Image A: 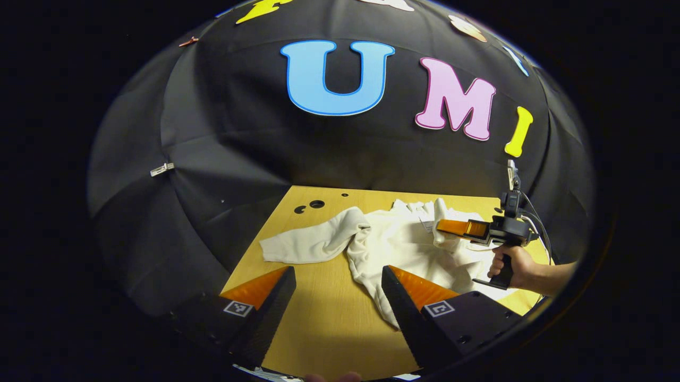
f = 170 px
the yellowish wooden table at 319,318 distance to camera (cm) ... 23.6
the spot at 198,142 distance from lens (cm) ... 45.1
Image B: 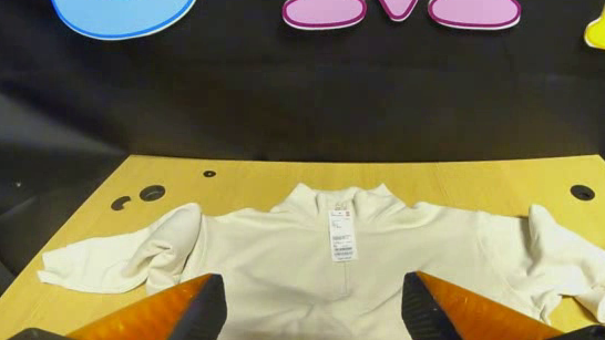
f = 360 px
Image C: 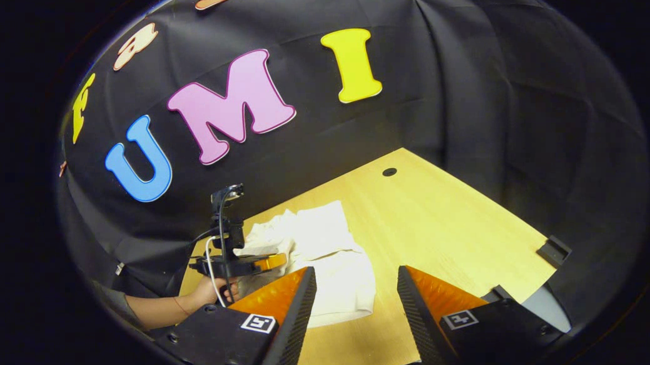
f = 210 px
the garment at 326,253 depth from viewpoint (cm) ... 44.1
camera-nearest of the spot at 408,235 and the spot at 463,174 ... spot at 408,235
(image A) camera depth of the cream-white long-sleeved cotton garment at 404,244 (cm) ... 42.4
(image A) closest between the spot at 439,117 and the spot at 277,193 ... spot at 439,117
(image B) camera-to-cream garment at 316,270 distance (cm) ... 49.0
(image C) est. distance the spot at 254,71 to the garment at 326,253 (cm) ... 60.2
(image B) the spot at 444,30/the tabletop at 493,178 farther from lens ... tabletop at 493,178
